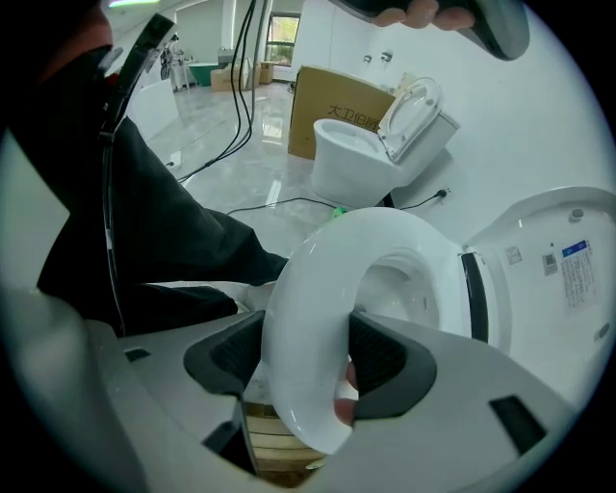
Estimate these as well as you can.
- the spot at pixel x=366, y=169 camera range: 0.671 m.
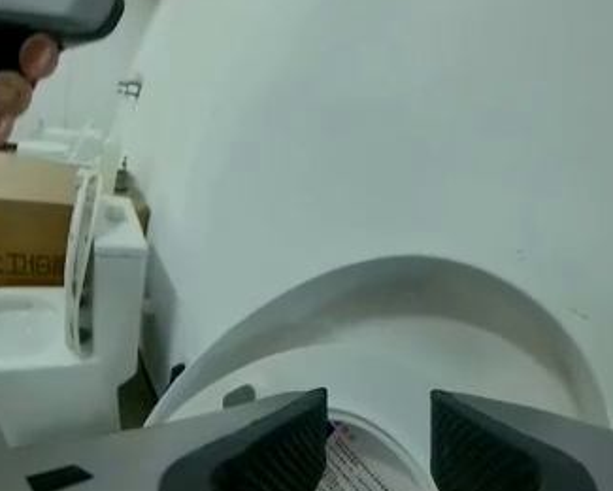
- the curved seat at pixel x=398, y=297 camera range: 0.207 m.
